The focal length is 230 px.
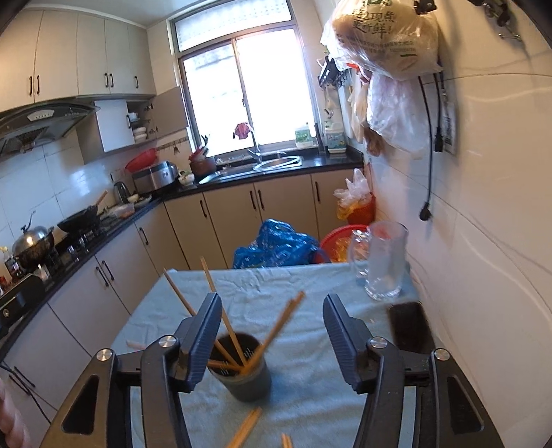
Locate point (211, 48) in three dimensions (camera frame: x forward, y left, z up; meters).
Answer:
(1.580, 0.585, 1.655)

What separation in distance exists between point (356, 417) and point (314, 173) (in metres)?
1.285

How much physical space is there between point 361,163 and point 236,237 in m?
0.992

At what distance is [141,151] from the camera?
1909 mm

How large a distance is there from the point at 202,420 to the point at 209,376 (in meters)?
0.090

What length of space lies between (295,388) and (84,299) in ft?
3.564

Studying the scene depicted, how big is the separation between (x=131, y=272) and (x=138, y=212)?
0.389 metres

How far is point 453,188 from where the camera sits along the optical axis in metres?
0.403

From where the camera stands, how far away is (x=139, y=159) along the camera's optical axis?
168.3 cm

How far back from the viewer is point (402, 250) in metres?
0.374

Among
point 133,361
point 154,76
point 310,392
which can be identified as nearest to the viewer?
point 133,361

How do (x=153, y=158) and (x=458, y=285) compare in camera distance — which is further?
(x=153, y=158)

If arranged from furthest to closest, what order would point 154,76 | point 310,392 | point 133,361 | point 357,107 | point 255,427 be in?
1. point 154,76
2. point 357,107
3. point 310,392
4. point 255,427
5. point 133,361

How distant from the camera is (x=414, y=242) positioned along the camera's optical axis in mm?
678

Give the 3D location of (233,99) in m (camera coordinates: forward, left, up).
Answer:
(1.791, 0.377, 1.130)

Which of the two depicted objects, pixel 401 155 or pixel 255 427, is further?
pixel 401 155

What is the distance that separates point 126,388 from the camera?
0.184ft

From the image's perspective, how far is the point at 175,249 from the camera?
5.452 feet

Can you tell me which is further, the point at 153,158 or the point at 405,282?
the point at 153,158

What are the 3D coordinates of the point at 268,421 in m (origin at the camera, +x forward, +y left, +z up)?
(0.237, 0.009, -0.288)

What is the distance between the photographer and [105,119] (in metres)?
1.179

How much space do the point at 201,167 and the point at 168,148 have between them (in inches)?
20.12

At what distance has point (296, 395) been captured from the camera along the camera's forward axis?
0.274 meters
